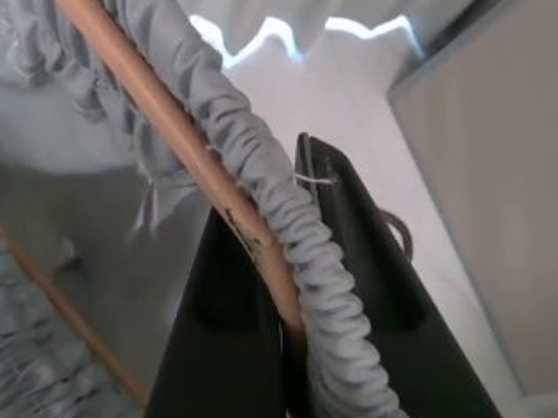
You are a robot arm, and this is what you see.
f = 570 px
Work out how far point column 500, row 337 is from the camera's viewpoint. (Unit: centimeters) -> Maybe 137 cm.
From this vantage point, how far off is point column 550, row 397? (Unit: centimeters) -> The camera is 129 cm from point column 550, row 397.
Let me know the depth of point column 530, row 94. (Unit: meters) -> 1.21 m from the camera.
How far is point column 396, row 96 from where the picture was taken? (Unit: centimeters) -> 157 cm, roughly.
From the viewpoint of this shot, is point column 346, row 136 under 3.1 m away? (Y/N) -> Y
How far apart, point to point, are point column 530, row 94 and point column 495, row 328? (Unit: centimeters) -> Approximately 54 cm.
